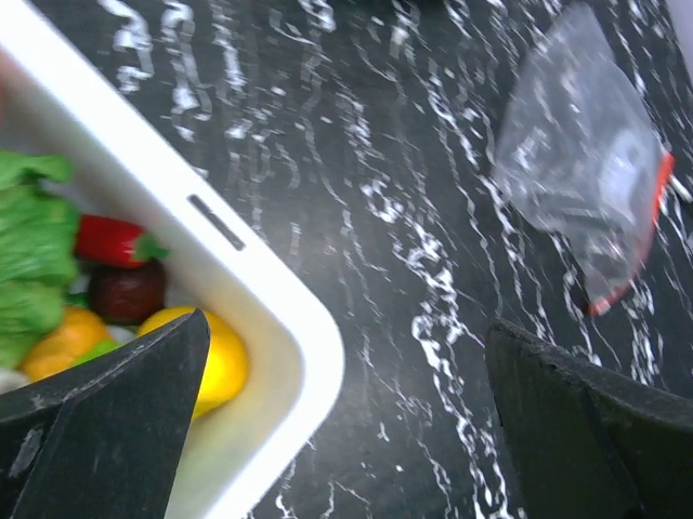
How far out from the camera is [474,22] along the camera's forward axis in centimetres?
51.0

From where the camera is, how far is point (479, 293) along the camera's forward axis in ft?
1.51

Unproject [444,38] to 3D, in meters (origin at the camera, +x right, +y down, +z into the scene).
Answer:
(0.103, -0.233, 0.491)

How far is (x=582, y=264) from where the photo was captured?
0.52m

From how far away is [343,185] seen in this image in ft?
1.39

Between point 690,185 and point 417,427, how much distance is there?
1.648 ft

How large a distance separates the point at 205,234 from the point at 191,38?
24.4 centimetres

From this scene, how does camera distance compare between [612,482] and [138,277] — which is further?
[138,277]

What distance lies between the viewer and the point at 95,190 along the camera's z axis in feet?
0.94

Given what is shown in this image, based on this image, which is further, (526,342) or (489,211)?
(489,211)

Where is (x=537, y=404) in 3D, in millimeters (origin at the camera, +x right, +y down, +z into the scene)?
(43, 33, 104)

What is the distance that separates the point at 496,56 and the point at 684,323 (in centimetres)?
39.8

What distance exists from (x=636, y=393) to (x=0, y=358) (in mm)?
279

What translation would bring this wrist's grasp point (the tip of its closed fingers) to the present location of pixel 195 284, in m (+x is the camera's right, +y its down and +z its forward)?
(-0.098, -0.004, 0.158)

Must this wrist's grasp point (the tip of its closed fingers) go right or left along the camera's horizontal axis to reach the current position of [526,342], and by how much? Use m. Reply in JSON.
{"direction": "right", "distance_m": 0.045}

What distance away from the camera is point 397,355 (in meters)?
0.42

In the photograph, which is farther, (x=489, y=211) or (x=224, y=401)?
(x=489, y=211)

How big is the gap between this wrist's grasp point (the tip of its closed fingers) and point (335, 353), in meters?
0.10

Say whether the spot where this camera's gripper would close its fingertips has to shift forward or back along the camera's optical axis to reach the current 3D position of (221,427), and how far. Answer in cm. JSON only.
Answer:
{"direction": "forward", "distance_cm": 13.7}

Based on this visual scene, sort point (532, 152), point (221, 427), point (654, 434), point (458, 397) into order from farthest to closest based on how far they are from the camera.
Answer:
1. point (532, 152)
2. point (458, 397)
3. point (221, 427)
4. point (654, 434)

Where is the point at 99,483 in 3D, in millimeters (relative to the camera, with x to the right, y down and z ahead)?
(-46, 42, 86)

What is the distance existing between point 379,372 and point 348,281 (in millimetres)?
84

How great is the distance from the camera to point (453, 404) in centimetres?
43.1

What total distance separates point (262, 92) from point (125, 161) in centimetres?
21.5

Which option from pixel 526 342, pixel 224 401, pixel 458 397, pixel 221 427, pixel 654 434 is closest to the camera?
pixel 654 434

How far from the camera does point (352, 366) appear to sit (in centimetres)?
40.1

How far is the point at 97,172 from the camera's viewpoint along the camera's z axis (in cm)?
25.2
